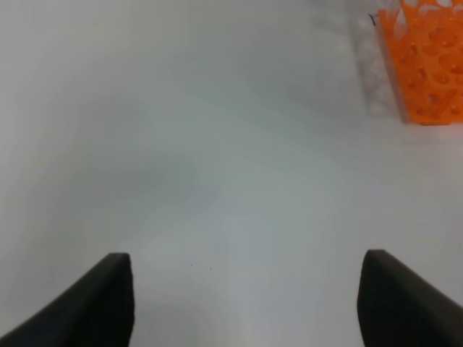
The distance separating the test tube rack at [427, 73] from the fingertips is 14.3 inches.
